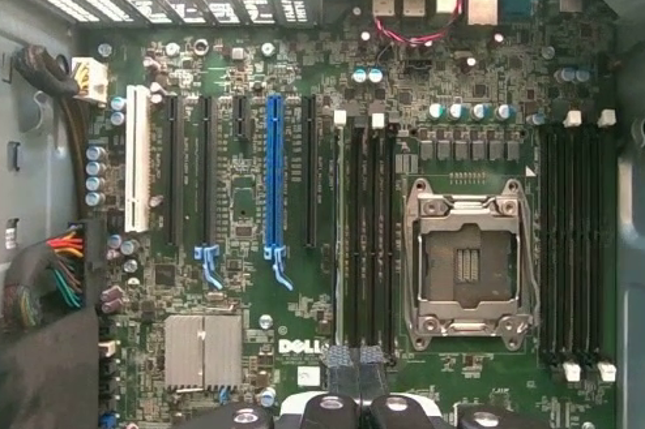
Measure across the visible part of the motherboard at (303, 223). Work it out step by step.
Physical size ~ 31.0 cm
Edges: (107, 225), (614, 221)
Apparent size = sqrt((614 - 107)**2 + (225 - 221)**2) = 507 px
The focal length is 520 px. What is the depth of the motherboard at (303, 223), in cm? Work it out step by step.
Depth = focal length * physical size / apparent size = 520 * 31.0 / 507 = 31.8 cm
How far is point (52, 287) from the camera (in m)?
0.287
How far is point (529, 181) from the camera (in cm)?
31.5
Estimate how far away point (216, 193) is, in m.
0.314
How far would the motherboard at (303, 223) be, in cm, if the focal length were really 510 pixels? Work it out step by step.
Depth = focal length * physical size / apparent size = 510 * 31.0 / 507 = 31.2 cm
